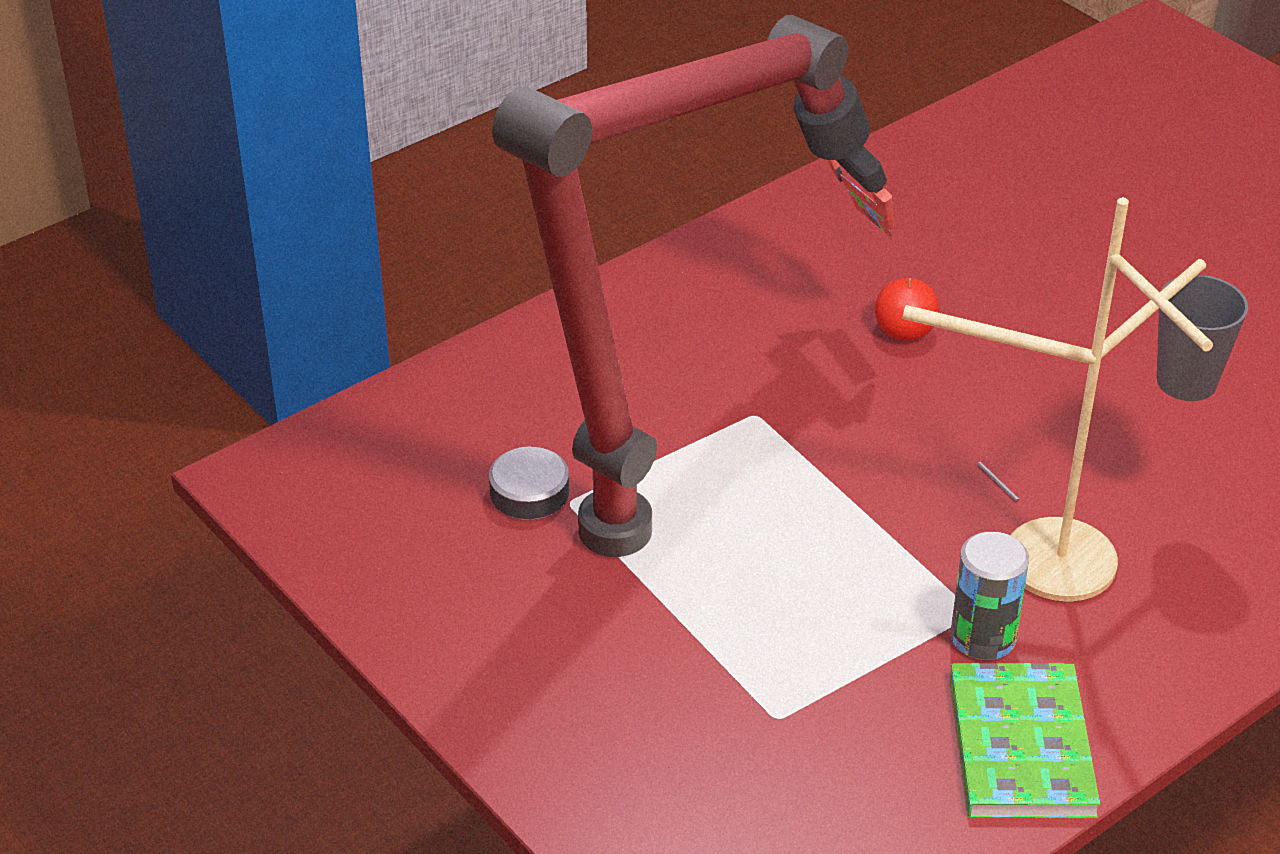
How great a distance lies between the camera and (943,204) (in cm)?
286.5

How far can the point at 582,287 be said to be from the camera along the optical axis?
2125 millimetres

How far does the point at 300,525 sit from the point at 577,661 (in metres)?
0.355

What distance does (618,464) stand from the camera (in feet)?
7.579

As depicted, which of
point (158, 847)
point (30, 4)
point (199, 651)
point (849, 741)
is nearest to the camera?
point (849, 741)

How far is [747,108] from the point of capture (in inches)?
175.53

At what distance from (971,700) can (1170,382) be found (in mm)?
380

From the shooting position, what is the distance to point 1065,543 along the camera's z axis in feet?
7.779

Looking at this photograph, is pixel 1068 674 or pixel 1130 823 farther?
pixel 1130 823

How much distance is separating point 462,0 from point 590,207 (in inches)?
17.83

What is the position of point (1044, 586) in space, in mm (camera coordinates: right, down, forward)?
(413, 163, 2353)

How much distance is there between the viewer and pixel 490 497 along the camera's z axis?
2.463 m

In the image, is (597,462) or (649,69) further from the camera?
(649,69)

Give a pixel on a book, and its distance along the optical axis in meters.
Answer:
(1023, 741), 2.191 meters

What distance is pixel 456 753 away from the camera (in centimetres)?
220.6

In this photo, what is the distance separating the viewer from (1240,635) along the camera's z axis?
2321mm

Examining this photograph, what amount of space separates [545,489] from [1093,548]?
0.575 meters

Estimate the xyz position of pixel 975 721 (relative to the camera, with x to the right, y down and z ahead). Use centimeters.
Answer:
(32.2, 28.3, 221.0)
